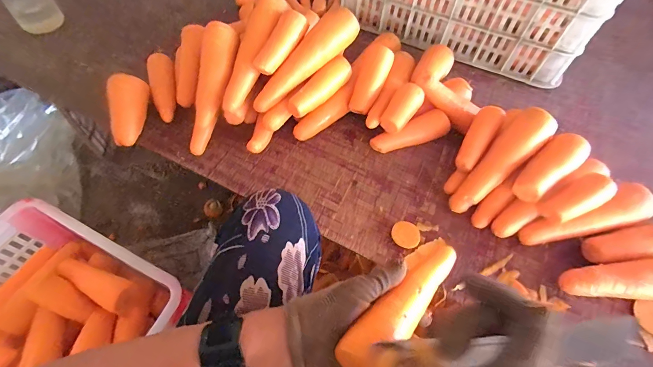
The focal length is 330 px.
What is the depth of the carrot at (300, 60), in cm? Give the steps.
Edges: (255, 110), (353, 13)
Physical size ≈ 22.2 cm
Apparent size = √((353 - 255)² + (110 - 13)²) = 138 px
Depth = focal length × physical size / apparent size = 330 × 22.2 / 138 = 53.1 cm
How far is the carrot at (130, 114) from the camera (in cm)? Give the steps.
Edges: (125, 73), (125, 146)
Physical size ≈ 12.1 cm
Apparent size = 146 - 73 = 73 px
Depth = focal length × physical size / apparent size = 330 × 12.1 / 73 = 54.7 cm
